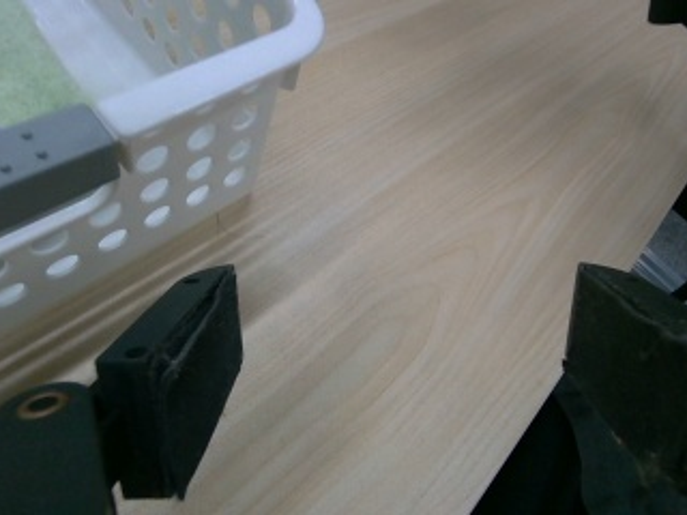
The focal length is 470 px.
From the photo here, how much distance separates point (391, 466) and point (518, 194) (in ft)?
0.484

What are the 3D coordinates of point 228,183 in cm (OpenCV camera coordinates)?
(-4.0, -2.6, 16.6)

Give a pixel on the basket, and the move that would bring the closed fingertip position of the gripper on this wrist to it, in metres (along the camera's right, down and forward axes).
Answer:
[205, 82], offset (-0.046, -0.044, -0.011)

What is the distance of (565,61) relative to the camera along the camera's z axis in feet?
1.000

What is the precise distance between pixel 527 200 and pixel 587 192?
4.4 centimetres

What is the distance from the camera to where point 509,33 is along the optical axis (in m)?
0.303

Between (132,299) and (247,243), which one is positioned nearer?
(132,299)

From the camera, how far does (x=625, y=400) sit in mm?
74

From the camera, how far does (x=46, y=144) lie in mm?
84

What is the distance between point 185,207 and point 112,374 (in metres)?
0.101

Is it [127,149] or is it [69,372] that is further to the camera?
[69,372]

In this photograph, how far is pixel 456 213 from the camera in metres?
0.214

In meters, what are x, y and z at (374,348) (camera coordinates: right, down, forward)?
(0.012, 0.034, 0.171)

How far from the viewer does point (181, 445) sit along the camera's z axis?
7.1cm

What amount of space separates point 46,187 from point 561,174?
0.239 metres

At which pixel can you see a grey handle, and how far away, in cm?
(11, 179), 8.1 cm

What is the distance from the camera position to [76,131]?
0.286ft

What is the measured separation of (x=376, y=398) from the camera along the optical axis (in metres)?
0.163

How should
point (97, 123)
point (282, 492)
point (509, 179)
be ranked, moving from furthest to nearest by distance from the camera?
point (509, 179) > point (282, 492) > point (97, 123)
